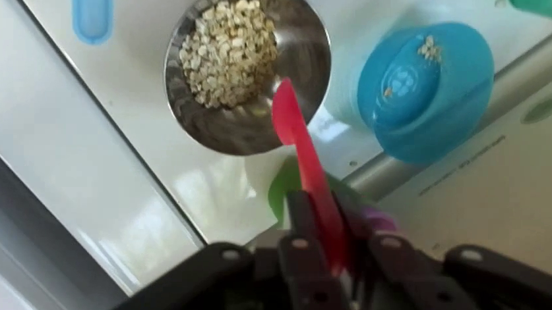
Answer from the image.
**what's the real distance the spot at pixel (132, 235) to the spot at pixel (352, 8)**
Around 27.1 cm.

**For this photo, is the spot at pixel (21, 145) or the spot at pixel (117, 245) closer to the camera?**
Going with the spot at pixel (21, 145).

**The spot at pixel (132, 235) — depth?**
The camera is 41.7 cm from the spot at pixel (132, 235).

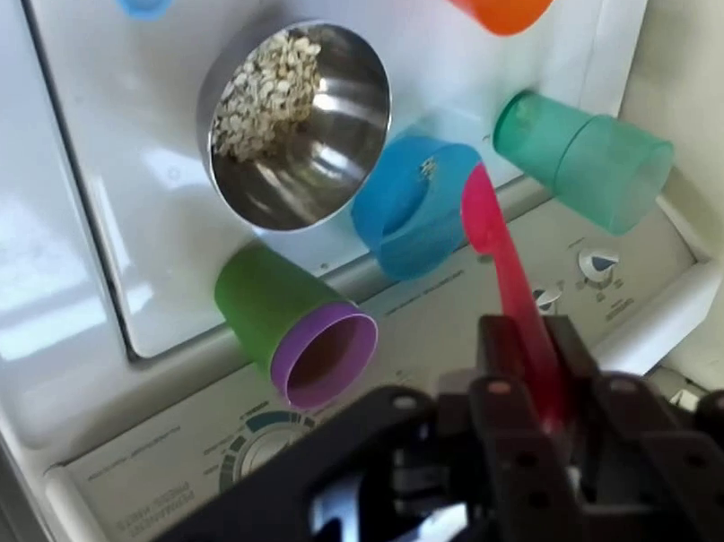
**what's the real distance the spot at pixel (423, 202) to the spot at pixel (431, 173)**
Around 2.9 cm.

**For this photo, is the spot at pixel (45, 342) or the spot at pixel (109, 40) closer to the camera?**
Going with the spot at pixel (109, 40).

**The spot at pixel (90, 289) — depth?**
The camera is 40.7 cm from the spot at pixel (90, 289).

